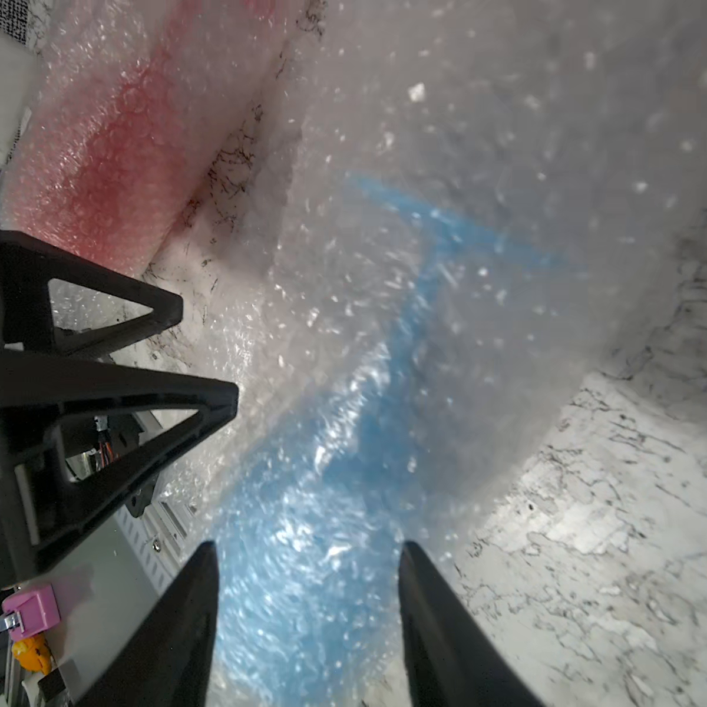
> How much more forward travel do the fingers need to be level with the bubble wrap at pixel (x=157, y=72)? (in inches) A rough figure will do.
~6 in
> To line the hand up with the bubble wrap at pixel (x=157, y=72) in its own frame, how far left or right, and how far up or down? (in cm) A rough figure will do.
left 7 cm, then up 11 cm
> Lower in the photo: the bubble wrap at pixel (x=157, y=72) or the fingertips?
the fingertips
